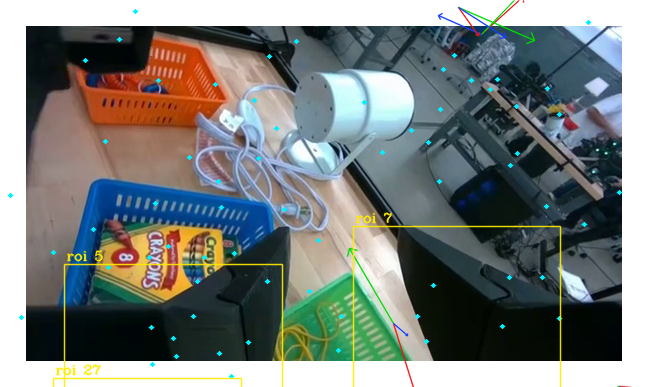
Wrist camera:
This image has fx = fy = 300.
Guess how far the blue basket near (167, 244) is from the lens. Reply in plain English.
It's roughly 10.1 inches from the lens.
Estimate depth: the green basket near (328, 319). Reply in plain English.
Depth: 13.2 inches.
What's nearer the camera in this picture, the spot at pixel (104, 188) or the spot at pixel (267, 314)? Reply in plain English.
The nearer one is the spot at pixel (267, 314).
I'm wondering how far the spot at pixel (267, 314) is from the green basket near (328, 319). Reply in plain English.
Close to 11.1 inches.
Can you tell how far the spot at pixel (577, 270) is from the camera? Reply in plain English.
Roughly 122.8 inches.
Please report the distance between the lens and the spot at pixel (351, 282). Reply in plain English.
That's 12.6 inches.
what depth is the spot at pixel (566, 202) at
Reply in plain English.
88.3 inches or so.
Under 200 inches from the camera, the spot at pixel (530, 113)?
Yep.
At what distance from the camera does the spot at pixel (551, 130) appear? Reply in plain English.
About 91.5 inches from the camera.
